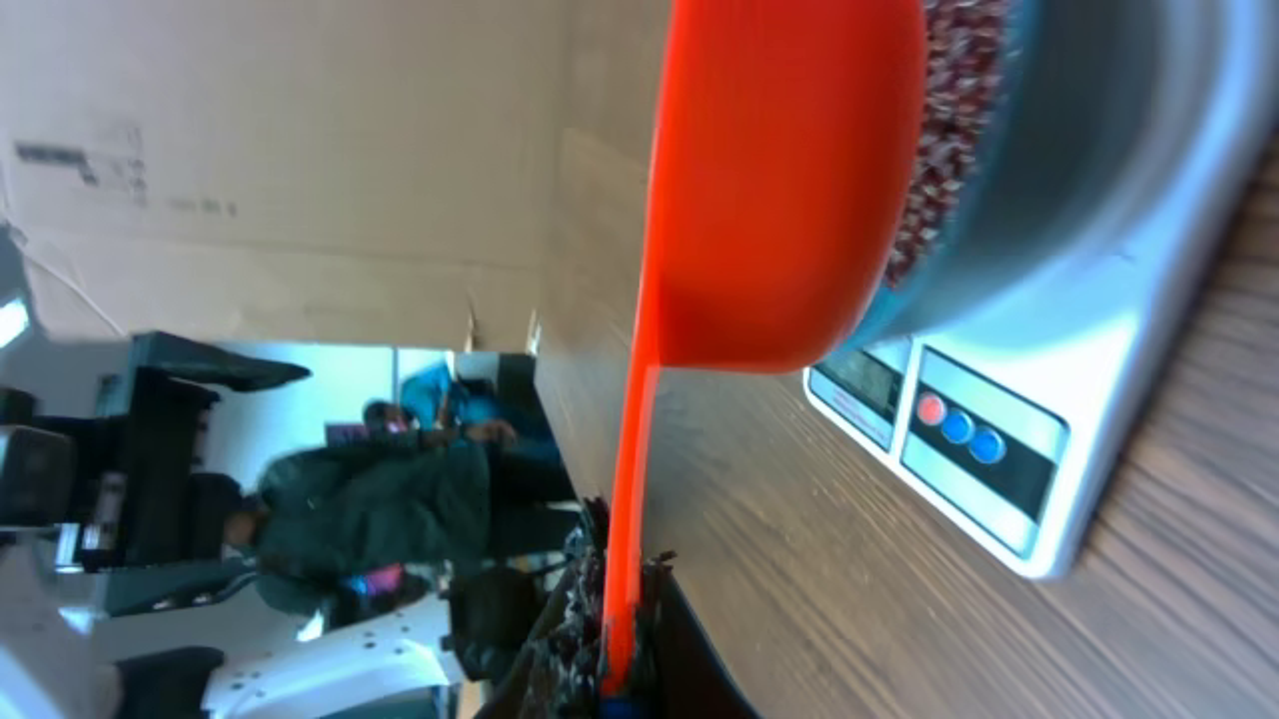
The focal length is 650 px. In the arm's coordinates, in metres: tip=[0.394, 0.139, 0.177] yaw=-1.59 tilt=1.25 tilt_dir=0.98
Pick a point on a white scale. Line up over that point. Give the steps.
White scale: pixel (988, 402)
Where the gripper would land: right of the picture
Gap right in the picture ≈ -0.077 m
Gap up in the picture ≈ 0.036 m
Picture right, in the arm's axes = (cos(yaw), sin(yaw)) = (cos(-1.59), sin(-1.59)) = (-0.019, -1.000)
Picture up, in the arm's axes = (-sin(yaw), cos(yaw)) = (1.000, -0.019)
Move = gap right × picture right + gap up × picture up = -0.077 × (-0.019, -1.000) + 0.036 × (1.000, -0.019) = (0.037, 0.076) m
Goal = tip + move = (0.394, 0.139) + (0.037, 0.076) = (0.431, 0.215) m
Length of the move = √(0.037² + 0.076²) = 0.085 m
Lined up before moving (within 0.02 m)? 0.085 ≥ 0.02, so no
